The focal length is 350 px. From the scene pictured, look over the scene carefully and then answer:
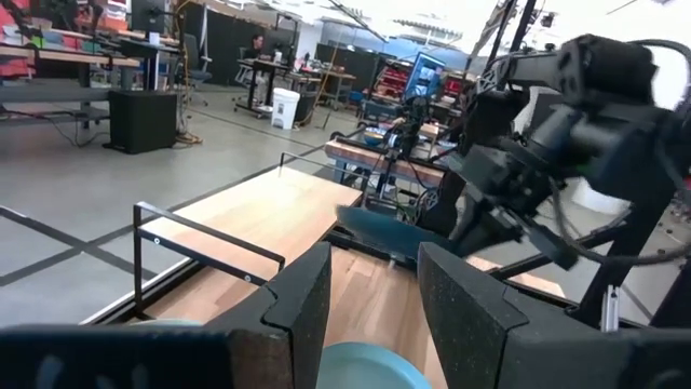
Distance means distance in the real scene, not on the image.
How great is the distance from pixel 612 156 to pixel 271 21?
5.679 metres

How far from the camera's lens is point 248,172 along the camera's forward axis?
358.4 centimetres

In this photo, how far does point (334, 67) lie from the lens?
5.266 meters

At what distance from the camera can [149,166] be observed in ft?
10.383

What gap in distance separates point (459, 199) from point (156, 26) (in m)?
4.243

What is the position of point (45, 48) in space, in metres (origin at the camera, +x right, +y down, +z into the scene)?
(-2.382, -1.178, 2.734)

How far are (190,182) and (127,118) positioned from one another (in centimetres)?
90.4

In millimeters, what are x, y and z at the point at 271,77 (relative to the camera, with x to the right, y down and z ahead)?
(-1169, -1843, 5359)

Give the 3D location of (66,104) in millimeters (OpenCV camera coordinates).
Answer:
(-2741, -907, 3371)

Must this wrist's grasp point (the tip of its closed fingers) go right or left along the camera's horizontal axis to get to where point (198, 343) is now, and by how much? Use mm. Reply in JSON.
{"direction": "left", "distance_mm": 25}

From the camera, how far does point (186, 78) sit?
4.482 metres

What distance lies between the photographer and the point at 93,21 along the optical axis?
3119mm

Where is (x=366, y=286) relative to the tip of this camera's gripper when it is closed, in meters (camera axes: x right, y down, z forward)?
(0.027, 0.156, 0.576)

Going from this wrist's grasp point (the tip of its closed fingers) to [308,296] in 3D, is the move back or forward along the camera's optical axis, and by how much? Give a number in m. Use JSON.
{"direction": "back", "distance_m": 0.039}

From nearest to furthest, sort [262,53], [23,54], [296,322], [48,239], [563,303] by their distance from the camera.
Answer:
[296,322] < [563,303] < [48,239] < [23,54] < [262,53]

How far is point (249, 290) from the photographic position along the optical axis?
59.8 cm

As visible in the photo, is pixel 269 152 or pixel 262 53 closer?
pixel 269 152

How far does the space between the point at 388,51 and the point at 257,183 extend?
4.877 meters

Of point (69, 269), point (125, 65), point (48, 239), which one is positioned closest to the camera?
point (69, 269)

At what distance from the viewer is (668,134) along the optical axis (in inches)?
10.81

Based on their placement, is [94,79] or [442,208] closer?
[442,208]

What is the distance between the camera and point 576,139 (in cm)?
31.7

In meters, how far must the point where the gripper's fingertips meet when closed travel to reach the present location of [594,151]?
0.277

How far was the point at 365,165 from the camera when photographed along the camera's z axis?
1759 millimetres

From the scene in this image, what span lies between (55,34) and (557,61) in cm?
376.8

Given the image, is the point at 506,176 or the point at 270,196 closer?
the point at 506,176

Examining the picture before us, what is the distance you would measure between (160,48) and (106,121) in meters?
0.977
